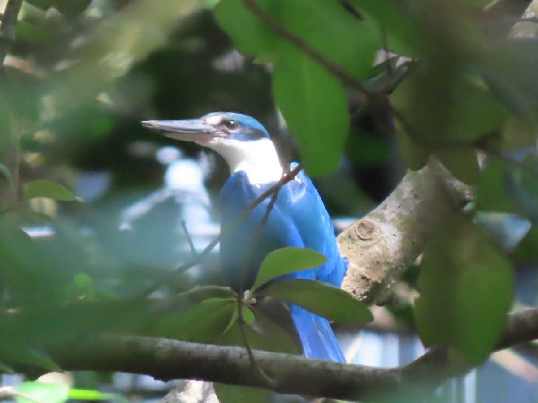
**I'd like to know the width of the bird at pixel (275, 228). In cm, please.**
Around 6.7 cm.

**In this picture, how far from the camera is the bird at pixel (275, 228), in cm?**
Around 58.1 cm.

